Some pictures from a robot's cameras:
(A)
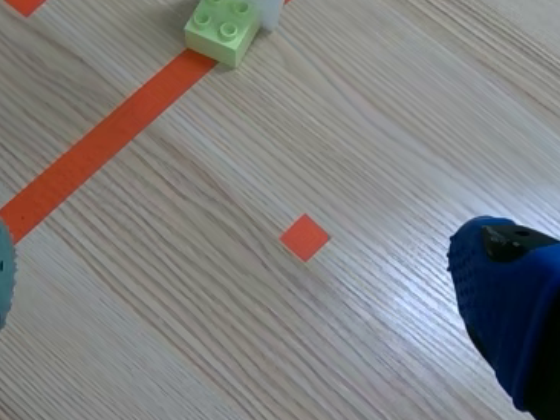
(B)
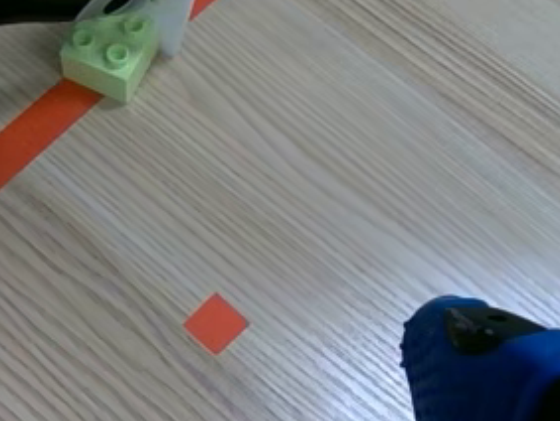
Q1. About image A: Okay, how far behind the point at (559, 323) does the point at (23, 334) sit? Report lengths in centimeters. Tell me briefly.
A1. It's 19.9 cm farther away.

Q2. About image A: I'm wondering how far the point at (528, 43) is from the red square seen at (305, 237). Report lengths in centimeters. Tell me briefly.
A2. 19.0 cm

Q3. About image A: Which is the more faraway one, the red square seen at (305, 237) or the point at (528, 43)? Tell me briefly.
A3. I think the point at (528, 43).

